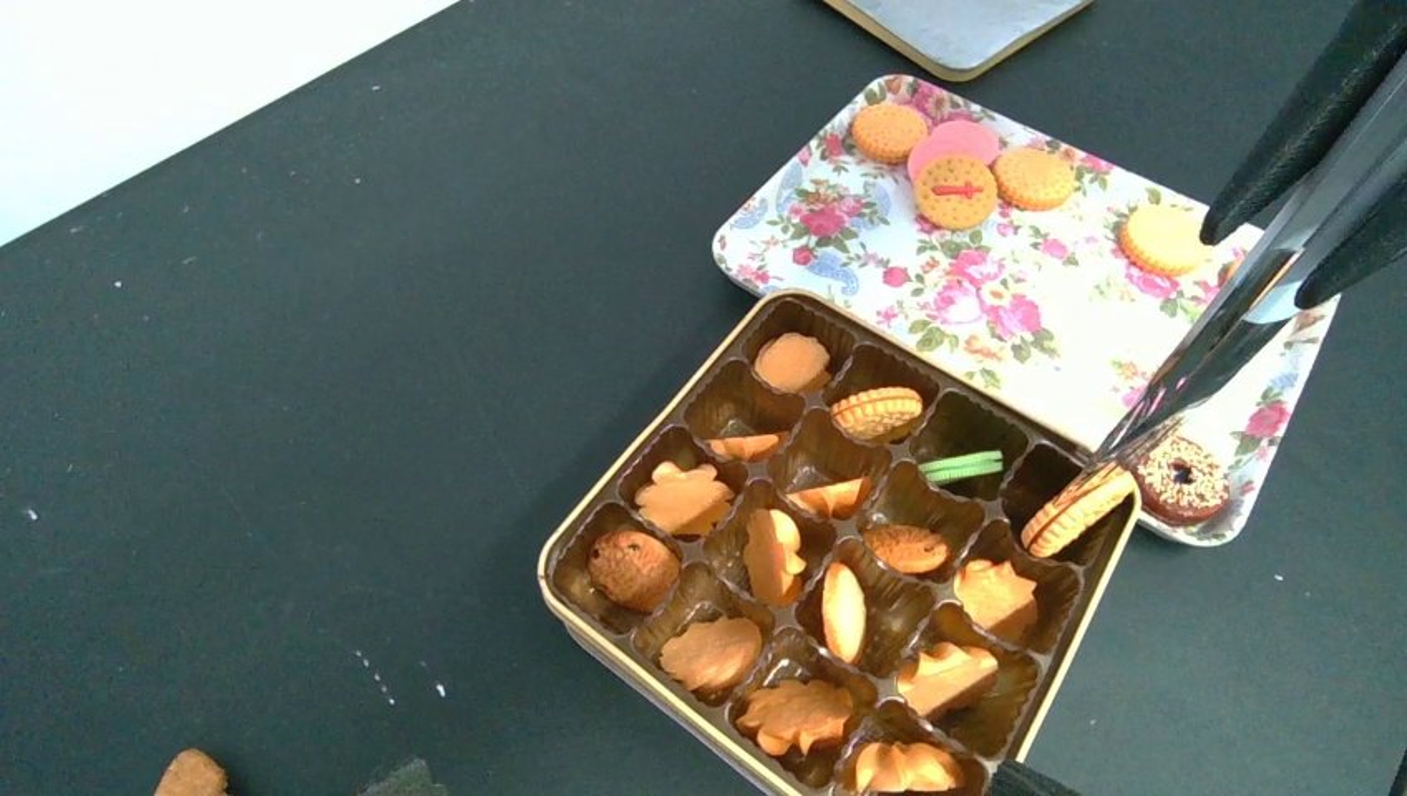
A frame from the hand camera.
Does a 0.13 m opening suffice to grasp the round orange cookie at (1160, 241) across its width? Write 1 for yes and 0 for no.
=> 1
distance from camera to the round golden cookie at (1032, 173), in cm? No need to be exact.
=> around 44 cm
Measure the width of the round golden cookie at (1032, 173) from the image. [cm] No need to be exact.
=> around 5 cm
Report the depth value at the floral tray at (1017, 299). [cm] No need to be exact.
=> around 40 cm
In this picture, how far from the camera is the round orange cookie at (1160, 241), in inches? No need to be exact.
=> around 16 in
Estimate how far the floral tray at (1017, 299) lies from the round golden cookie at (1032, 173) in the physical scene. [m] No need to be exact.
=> around 0.09 m
